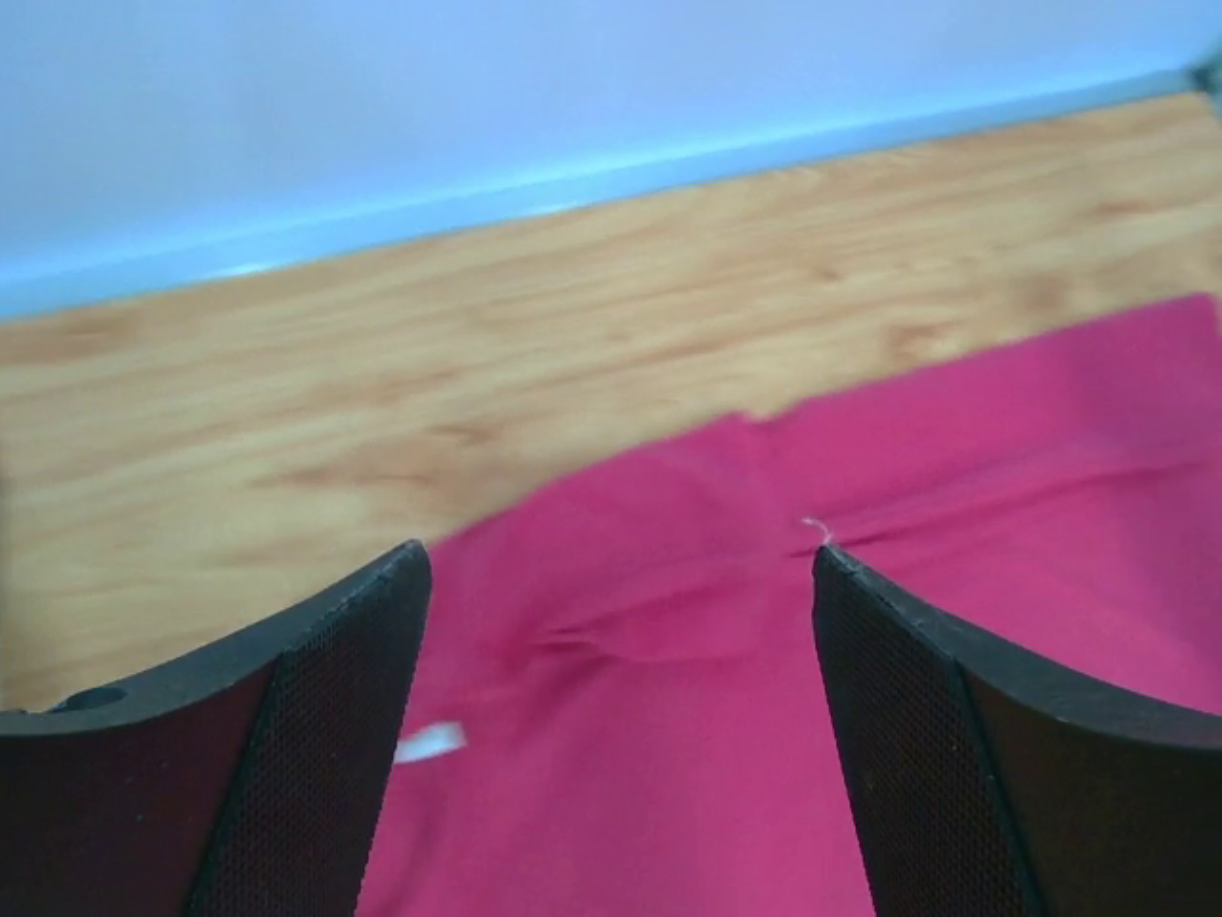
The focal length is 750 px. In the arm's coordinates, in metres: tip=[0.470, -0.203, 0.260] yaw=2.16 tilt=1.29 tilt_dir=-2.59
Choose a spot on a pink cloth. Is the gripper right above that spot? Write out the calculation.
Pink cloth: pixel (621, 663)
Where the gripper would land: (566, 703)
Offset right in the image: about 0.026 m
Offset up in the image: about 0.019 m
Image right, in the arm's axes = (cos(yaw), sin(yaw)) = (cos(2.16), sin(2.16)) = (-0.556, 0.831)
Image up, in the arm's axes = (-sin(yaw), cos(yaw)) = (-0.831, -0.556)
Move = offset right * image right + offset up * image up = 0.026 * (-0.556, 0.831) + 0.019 * (-0.831, -0.556) = (-0.030, 0.011) m
Goal = tip + move = (0.470, -0.203) + (-0.030, 0.011) = (0.440, -0.192) m
Distance to move = sqrt((-0.030)^2 + 0.011^2) = 0.032 m
Lined up (within 0.02 m)? 0.032 >= 0.02, so no
